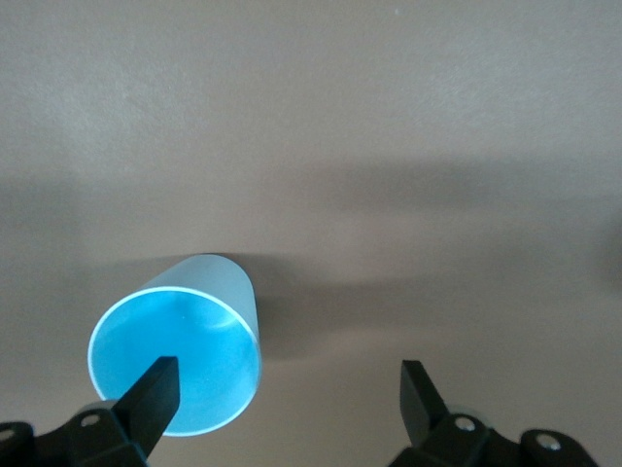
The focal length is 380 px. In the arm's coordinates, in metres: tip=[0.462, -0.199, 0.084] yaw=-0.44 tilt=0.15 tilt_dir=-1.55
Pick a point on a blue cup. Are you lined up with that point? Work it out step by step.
Blue cup: pixel (192, 313)
Going straight down, the gripper lands at: (289, 300)
Gap right in the image ≈ -0.064 m
Gap up in the image ≈ -0.003 m
Image right, in the arm's axes = (cos(yaw), sin(yaw)) = (cos(-0.44), sin(-0.44)) = (0.905, -0.426)
Image up, in the arm's axes = (-sin(yaw), cos(yaw)) = (0.426, 0.905)
Move = gap right × image right + gap up × image up = -0.064 × (0.905, -0.426) + (-0.003) × (0.426, 0.905) = (-0.059, 0.025) m
Goal = tip + move = (0.462, -0.199) + (-0.059, 0.025) = (0.403, -0.174) m
Length of the move = √((-0.059)² + 0.025²) = 0.064 m
Lined up (within 0.02 m)? 0.064 ≥ 0.02, so no
